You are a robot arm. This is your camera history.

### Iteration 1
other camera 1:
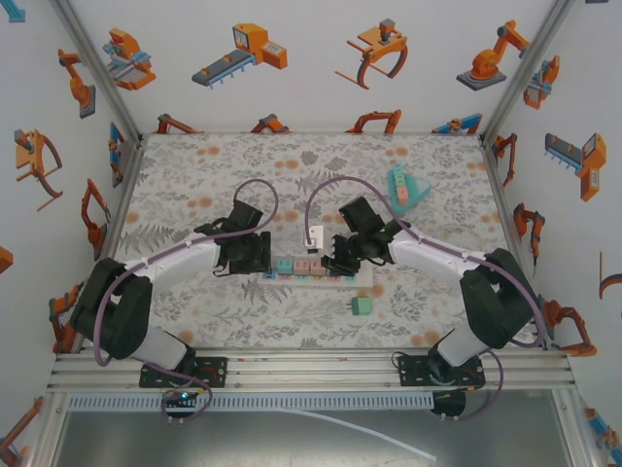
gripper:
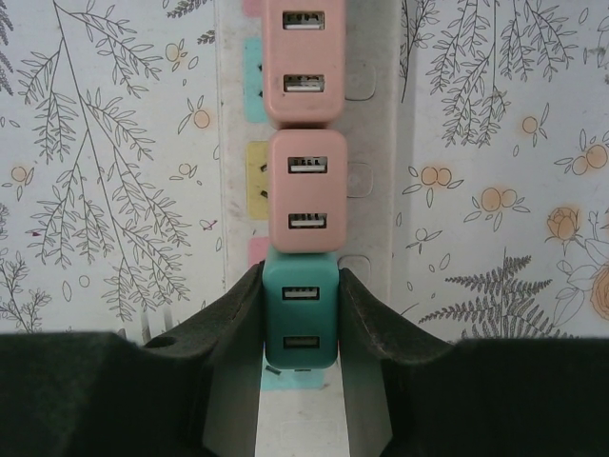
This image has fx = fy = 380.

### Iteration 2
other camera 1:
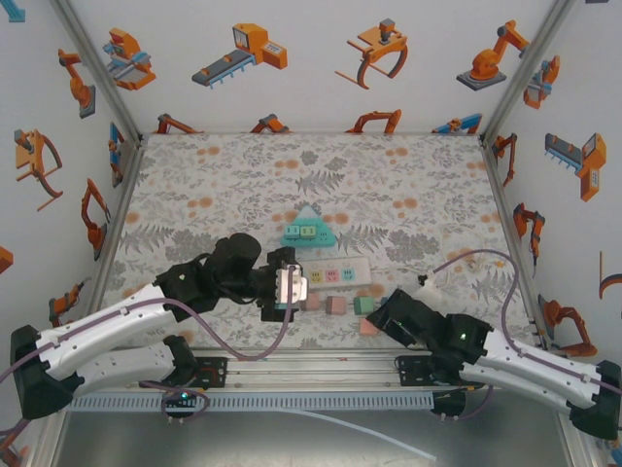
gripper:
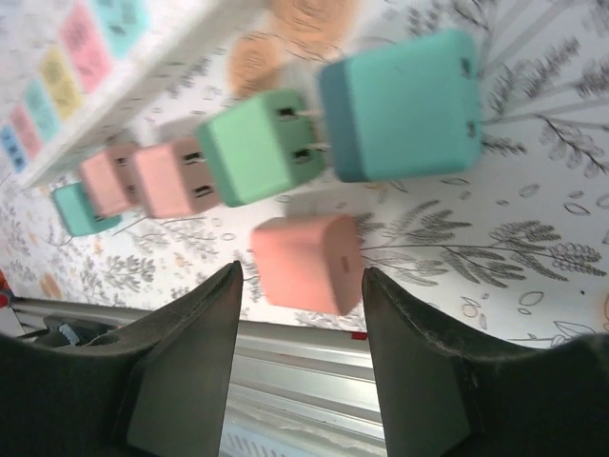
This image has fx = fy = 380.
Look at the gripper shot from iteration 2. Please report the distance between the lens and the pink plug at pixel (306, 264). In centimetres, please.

15.6 cm, roughly.

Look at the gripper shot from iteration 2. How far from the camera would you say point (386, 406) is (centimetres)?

Roughly 10.4 cm from the viewpoint.

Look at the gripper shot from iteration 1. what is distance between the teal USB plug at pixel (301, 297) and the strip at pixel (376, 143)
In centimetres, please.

Estimated: 7.8 cm.

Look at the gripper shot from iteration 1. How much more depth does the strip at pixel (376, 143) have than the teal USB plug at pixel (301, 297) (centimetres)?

3.9 cm behind.

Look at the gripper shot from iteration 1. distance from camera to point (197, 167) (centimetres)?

Point (197, 167) sits about 19.1 cm away.

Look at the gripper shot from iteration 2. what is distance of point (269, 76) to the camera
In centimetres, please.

Somewhere near 16.6 cm.

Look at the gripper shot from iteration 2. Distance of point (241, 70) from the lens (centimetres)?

17.4 cm from the camera.

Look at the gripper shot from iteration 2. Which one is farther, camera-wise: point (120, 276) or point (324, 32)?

Point (120, 276) is more distant.

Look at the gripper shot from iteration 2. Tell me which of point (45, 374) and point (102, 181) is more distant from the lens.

Point (102, 181) is deeper.

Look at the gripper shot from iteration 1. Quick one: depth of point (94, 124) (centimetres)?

Point (94, 124) sits about 18.6 cm away.

